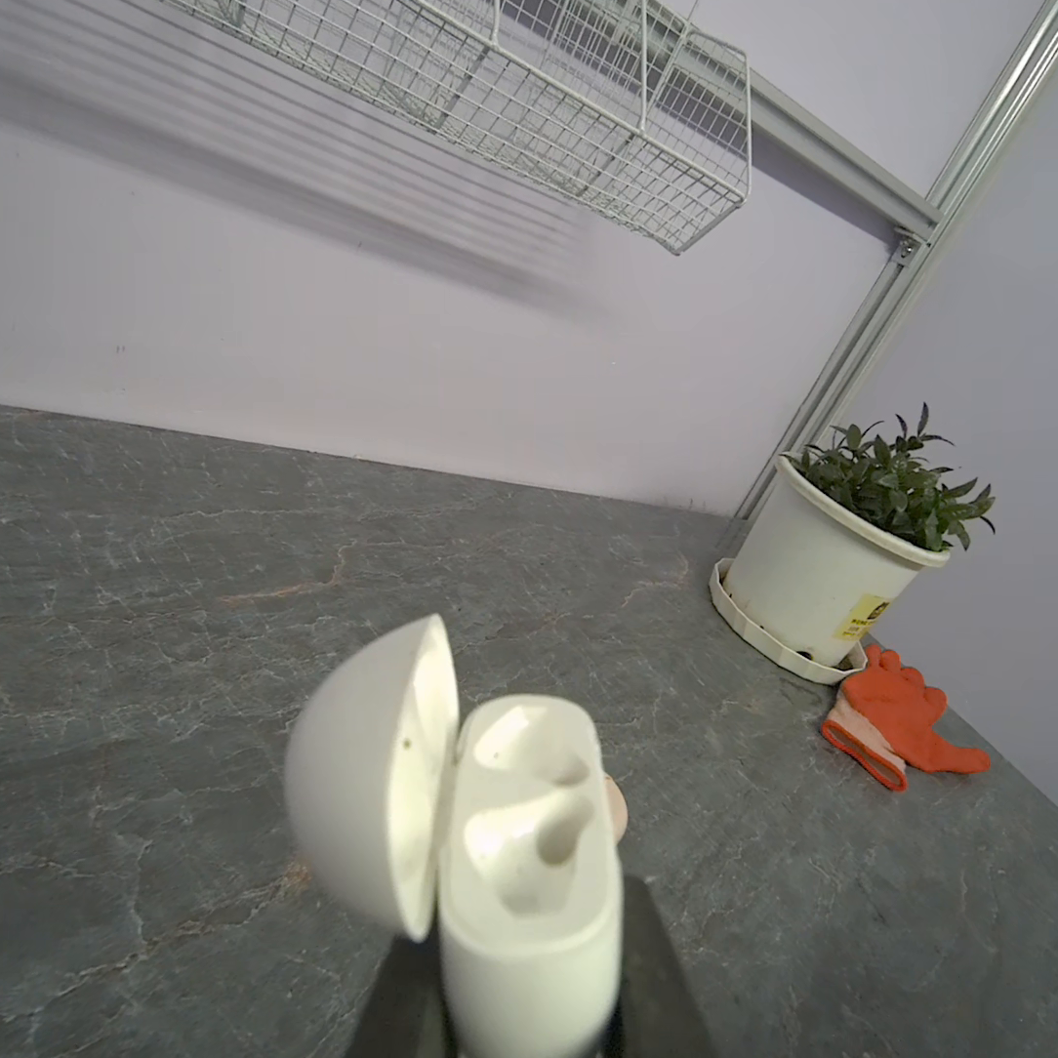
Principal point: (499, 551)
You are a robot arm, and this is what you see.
What is the camera-relative position of the potted plant, in centimetres, with the axes x forward, y left, z up?
=> (56.3, -29.8, 2.4)
